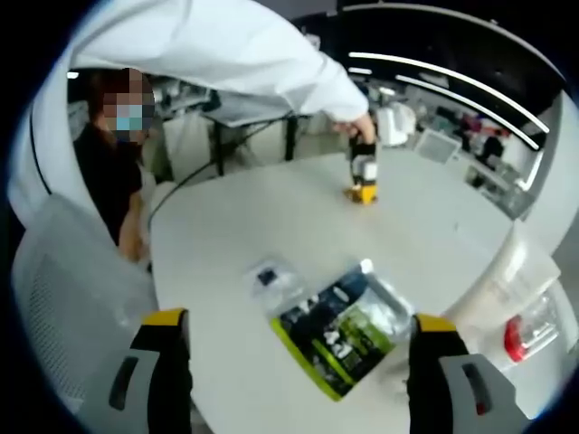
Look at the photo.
I wonder if the surface at (441,174) is further away from the camera than the surface at (355,146). Reply YES or NO.
YES.
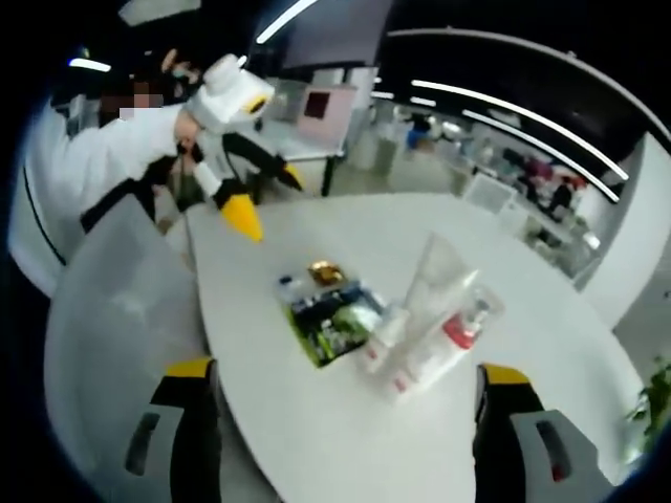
I wonder if the surface at (272,373) is further away from the camera than the surface at (385,177). Reply YES or NO.
NO.
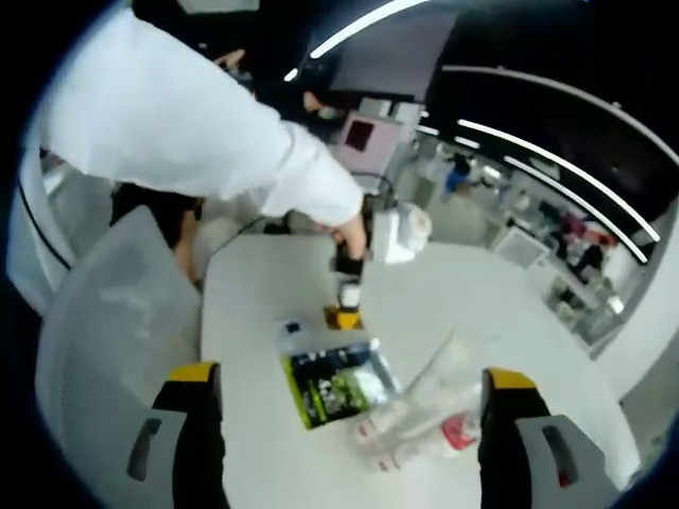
I wonder if the surface at (463,283) is further away from the camera than the surface at (373,373). Reply YES or NO.
YES.
